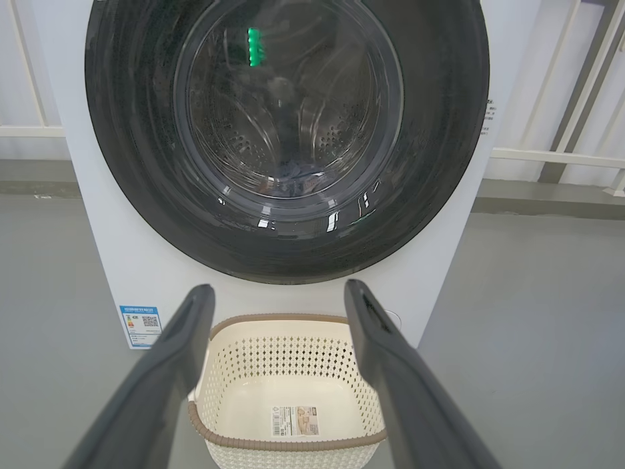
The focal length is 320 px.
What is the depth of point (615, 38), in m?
1.02
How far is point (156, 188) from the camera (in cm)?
41.9
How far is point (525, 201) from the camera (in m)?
1.28
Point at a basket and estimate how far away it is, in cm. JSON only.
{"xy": [285, 412], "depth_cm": 52.9}
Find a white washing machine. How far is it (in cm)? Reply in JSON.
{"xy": [273, 121], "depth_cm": 43.7}
